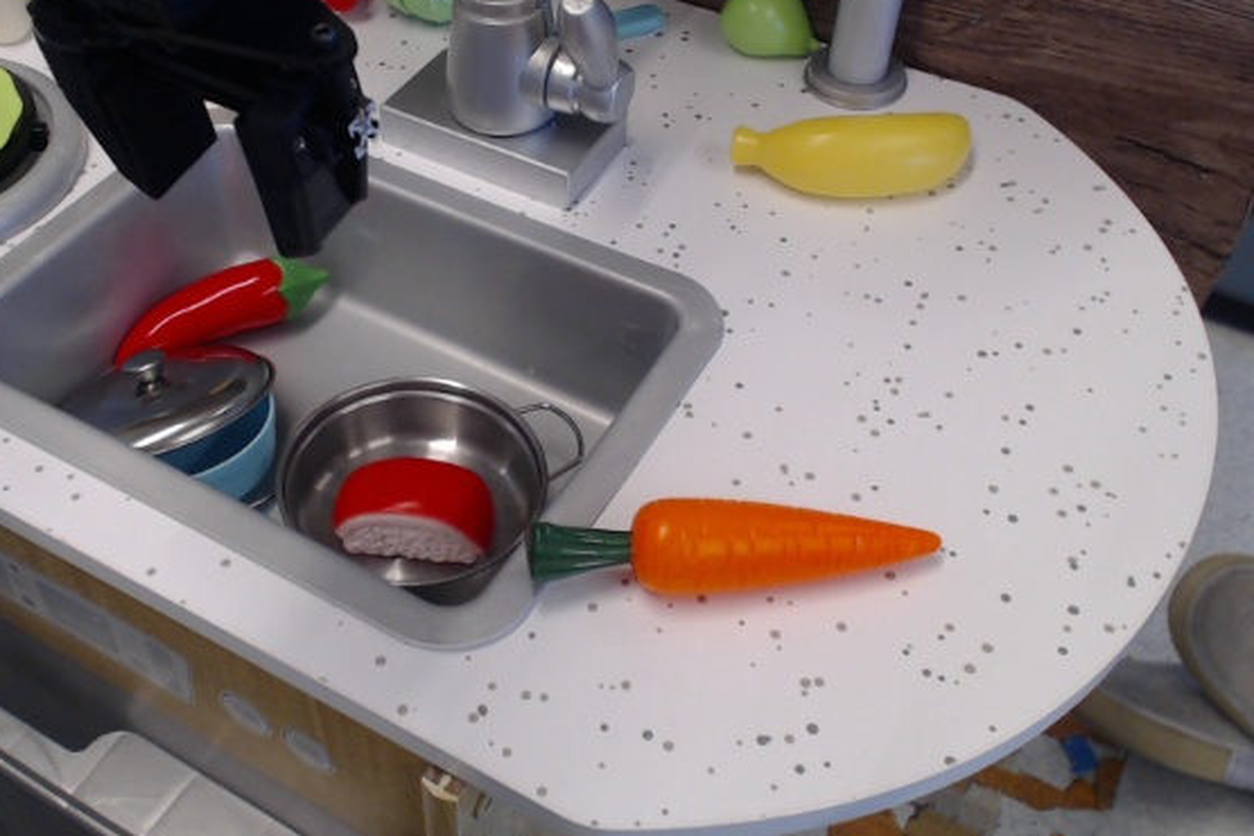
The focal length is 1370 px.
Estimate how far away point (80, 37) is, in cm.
32.9
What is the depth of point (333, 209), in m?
0.343
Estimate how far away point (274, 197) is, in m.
0.322
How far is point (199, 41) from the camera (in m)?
0.297
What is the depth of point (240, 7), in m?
0.301
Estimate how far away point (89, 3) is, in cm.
31.0
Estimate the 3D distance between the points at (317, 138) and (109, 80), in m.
0.065
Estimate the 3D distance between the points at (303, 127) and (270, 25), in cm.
2.3
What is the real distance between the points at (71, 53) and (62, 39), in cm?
0.4
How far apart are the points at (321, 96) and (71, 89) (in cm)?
7.4
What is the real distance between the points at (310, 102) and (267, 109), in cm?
0.9
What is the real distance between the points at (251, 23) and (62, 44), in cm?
5.9
